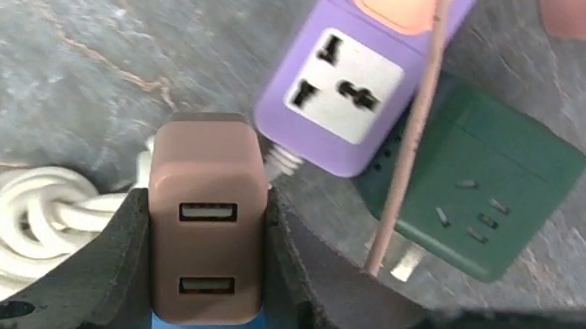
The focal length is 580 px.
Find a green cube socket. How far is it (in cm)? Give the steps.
Position in the image: (497, 169)
Edges: (435, 254), (518, 112)
Apparent size = sqrt((518 - 435)^2 + (254 - 112)^2) = 164 px
True size ≈ 5.6 cm
Depth = focal length * true size / apparent size = 580 * 5.6 / 164 = 19.8 cm
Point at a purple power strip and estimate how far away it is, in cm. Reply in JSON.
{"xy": [331, 129], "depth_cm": 21.9}
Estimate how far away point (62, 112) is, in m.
0.253
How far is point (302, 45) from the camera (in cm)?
21.3
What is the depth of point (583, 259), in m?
0.262
